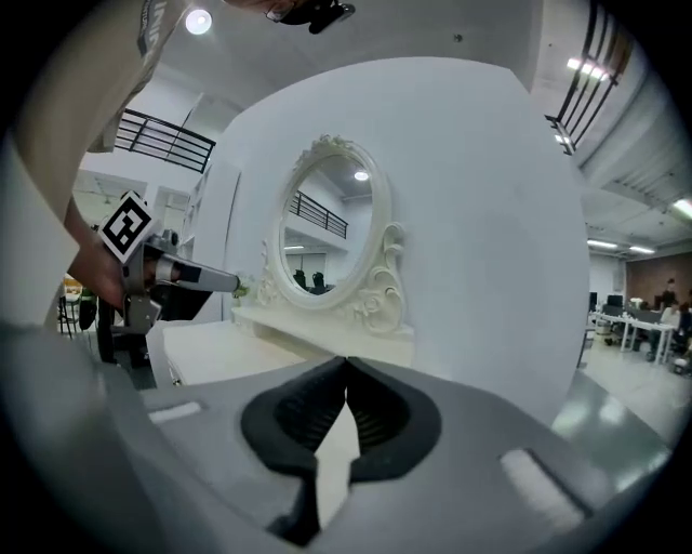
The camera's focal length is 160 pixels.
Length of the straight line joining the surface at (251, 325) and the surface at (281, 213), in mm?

524 mm

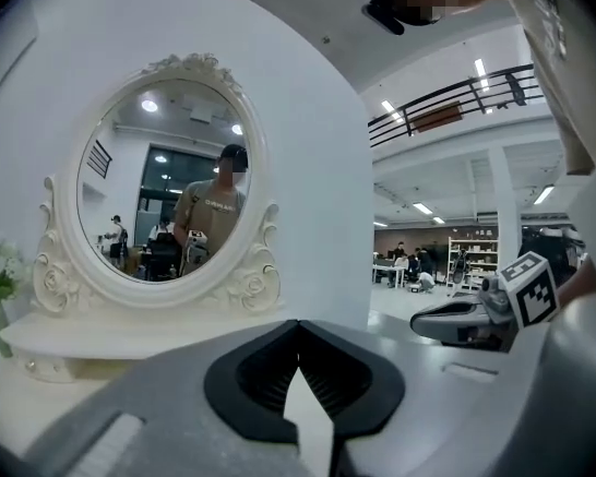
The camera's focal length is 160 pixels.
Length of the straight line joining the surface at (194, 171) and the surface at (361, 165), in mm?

788 mm

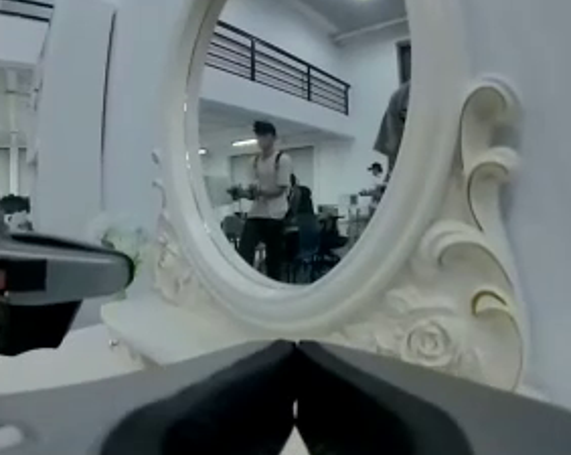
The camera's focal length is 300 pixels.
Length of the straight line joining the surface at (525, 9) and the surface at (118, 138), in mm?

1090 mm

